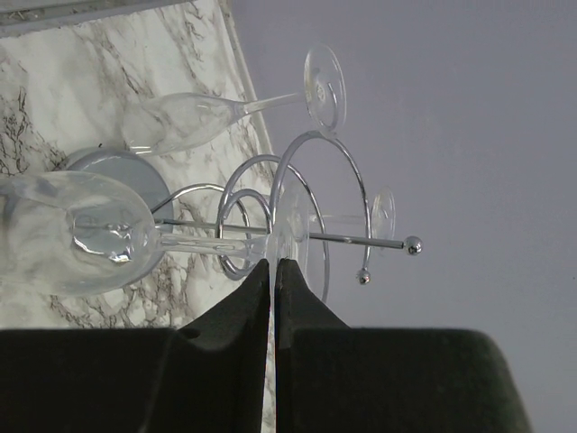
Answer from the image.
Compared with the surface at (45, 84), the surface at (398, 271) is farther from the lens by 41.2cm.
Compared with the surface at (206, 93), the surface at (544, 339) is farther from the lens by 16.9cm.
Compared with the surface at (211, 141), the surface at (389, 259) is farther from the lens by 20.3cm.
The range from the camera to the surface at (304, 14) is 51.4cm.
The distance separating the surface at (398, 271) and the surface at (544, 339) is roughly 29.6cm.
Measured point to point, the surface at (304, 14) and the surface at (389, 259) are 46.3cm apart.
